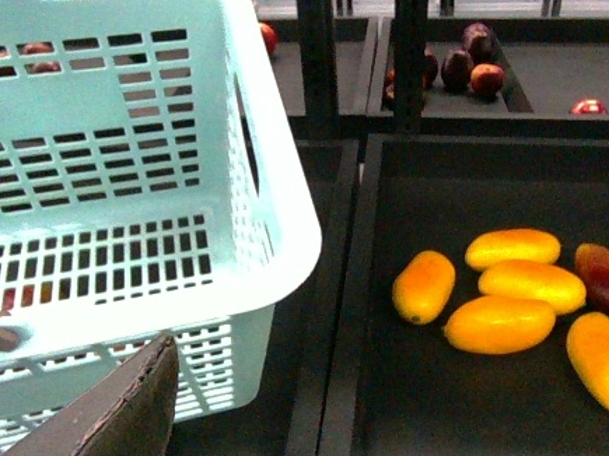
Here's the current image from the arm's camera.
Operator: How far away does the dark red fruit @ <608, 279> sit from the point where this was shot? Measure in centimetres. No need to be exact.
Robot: 61
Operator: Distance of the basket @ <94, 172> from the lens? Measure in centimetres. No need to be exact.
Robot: 47
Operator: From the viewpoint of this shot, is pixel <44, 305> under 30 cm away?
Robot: No.
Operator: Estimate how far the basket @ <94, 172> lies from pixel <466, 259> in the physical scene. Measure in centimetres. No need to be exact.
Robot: 45
